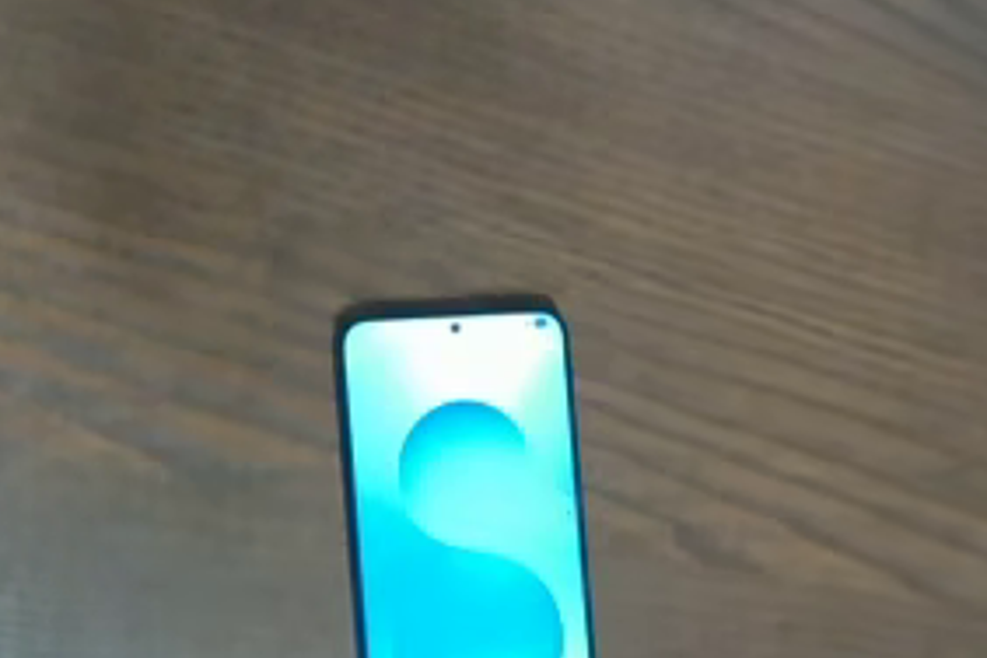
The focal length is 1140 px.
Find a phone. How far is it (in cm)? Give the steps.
Location: (460, 425)
Opposite edges: (354, 571), (581, 553)
Size in the image = sqrt((581 - 354)**2 + (571 - 553)**2) = 228 px
True size ~ 7.3 cm
Depth = focal length * true size / size in the image = 1140 * 7.3 / 228 = 36.5 cm
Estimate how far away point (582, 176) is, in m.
0.380
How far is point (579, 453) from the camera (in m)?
0.375
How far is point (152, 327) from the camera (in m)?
0.339
